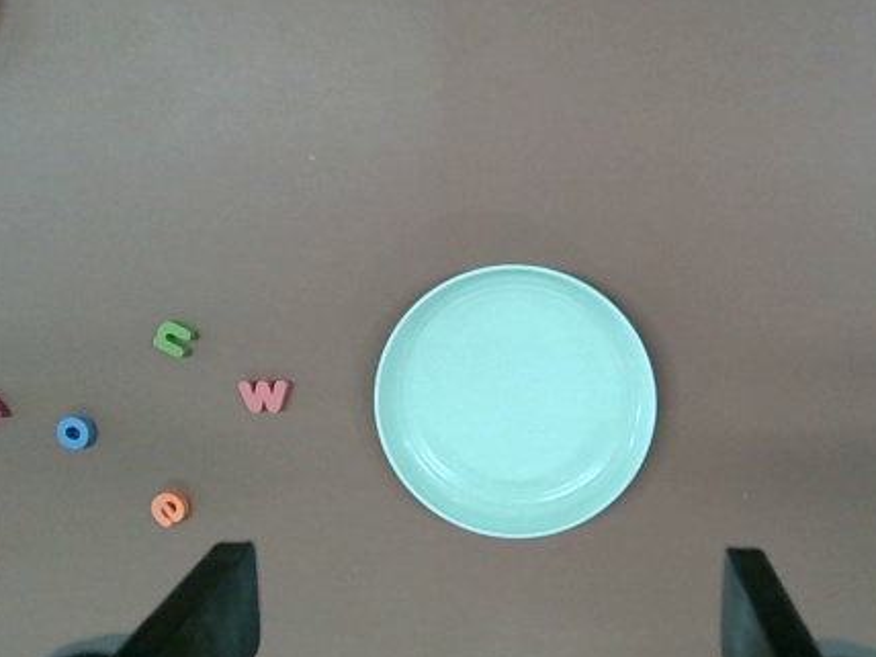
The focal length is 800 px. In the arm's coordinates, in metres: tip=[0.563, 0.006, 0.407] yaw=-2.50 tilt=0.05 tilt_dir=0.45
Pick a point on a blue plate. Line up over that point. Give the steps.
Blue plate: pixel (514, 375)
Spot straight below the gripper: (558, 302)
Offset right in the picture ~ -0.032 m
Offset up in the picture ~ -0.053 m
Picture right, in the arm's axes = (cos(yaw), sin(yaw)) = (cos(-2.50), sin(-2.50)) = (-0.801, -0.598)
Picture up, in the arm's axes = (-sin(yaw), cos(yaw)) = (0.598, -0.801)
Move = offset right * picture right + offset up * picture up = -0.032 * (-0.801, -0.598) + (-0.053) * (0.598, -0.801) = (-0.006, 0.062) m
Target = tip + move = (0.563, 0.006) + (-0.006, 0.062) = (0.557, 0.068) m
Distance to move = sqrt((-0.006)**2 + 0.062**2) = 0.062 m
Lined up before moving (within 0.02 m)? 0.062 >= 0.02, so no
